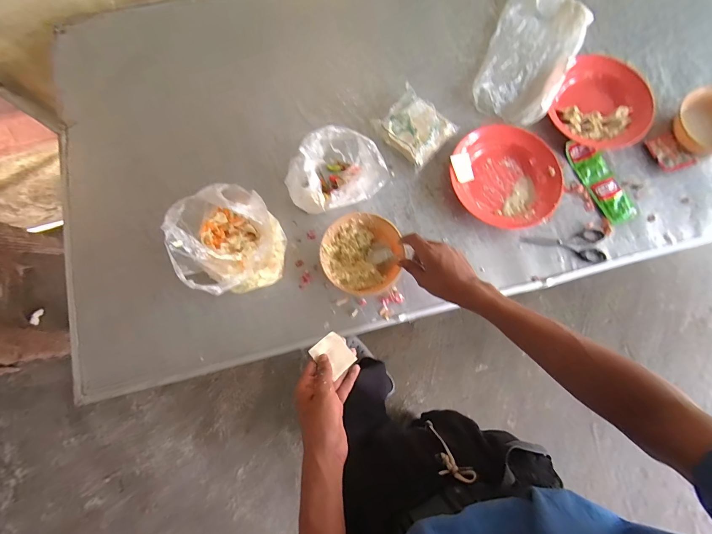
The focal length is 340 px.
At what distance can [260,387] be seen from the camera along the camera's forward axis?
1.302m

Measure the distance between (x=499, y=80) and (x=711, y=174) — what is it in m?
0.455

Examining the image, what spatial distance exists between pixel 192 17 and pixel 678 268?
5.809 feet

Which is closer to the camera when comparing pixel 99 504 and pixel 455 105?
pixel 455 105

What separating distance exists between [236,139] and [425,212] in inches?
15.79

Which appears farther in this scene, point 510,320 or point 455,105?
point 455,105

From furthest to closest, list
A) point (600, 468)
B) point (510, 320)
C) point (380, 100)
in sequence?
point (600, 468)
point (380, 100)
point (510, 320)

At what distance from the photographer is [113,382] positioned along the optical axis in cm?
55.6

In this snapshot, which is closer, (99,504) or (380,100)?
(380,100)

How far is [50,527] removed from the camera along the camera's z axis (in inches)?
45.49

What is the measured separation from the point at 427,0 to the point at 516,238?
0.573 metres

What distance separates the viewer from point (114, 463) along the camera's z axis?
3.976 feet

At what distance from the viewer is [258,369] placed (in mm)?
1311

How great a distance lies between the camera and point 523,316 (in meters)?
0.432

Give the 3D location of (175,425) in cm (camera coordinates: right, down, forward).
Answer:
(-66.3, 58.5, 123.9)

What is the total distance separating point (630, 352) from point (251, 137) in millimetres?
1545

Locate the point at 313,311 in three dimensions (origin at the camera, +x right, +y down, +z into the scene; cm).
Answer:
(-7.7, 8.0, 61.0)

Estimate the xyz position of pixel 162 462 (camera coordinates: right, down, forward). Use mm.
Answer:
(-700, 709, 1220)

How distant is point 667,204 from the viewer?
0.657 meters

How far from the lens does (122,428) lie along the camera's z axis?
1225mm

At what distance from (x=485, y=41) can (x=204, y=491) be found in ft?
5.233

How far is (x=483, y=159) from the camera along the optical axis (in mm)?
674

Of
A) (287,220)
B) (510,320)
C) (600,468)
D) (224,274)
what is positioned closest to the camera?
(510,320)
